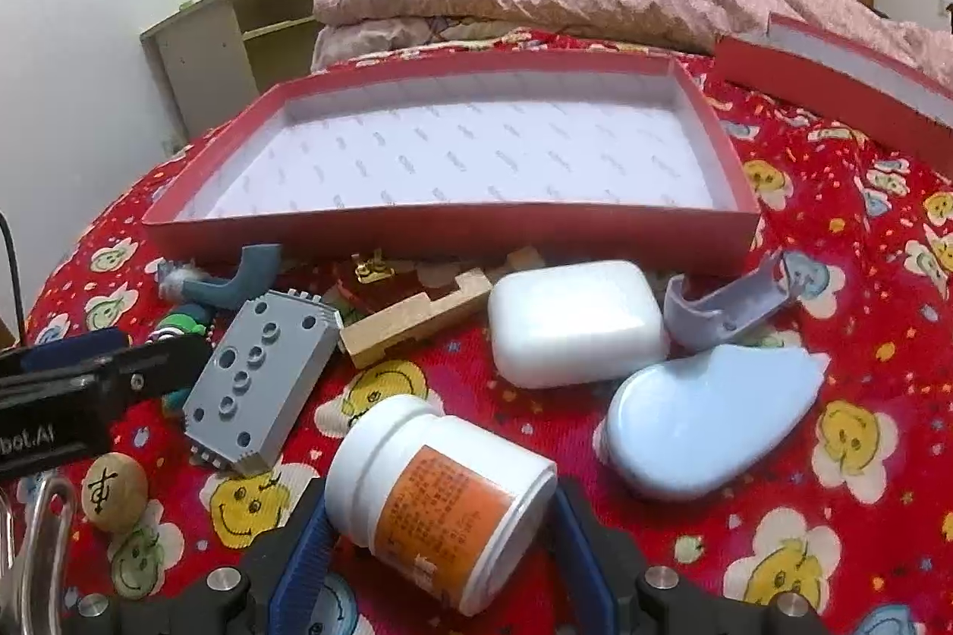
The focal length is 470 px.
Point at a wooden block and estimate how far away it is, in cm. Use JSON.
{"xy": [416, 315], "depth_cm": 15.4}
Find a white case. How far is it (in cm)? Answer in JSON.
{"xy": [575, 334], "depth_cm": 12.9}
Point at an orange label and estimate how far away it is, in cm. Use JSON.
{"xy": [438, 504], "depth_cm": 9.0}
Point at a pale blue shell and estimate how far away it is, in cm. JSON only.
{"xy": [704, 421], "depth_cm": 11.3}
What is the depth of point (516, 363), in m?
0.133
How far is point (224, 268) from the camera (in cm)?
20.8
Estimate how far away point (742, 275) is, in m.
0.155
